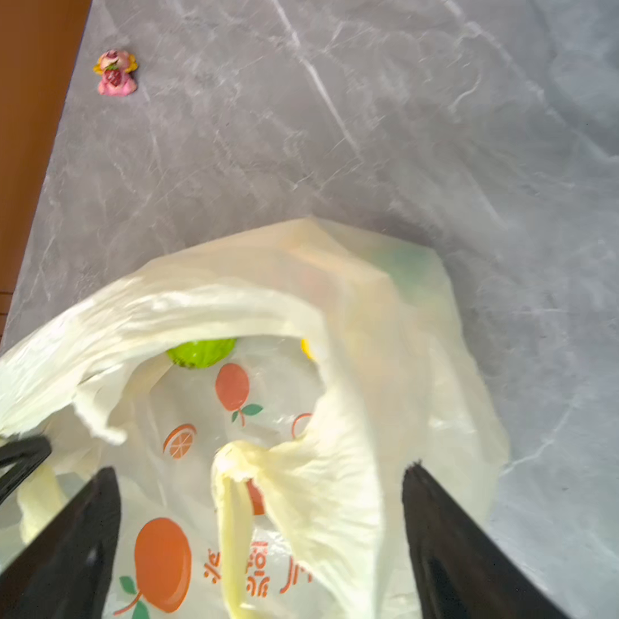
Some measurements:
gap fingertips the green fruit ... 28cm
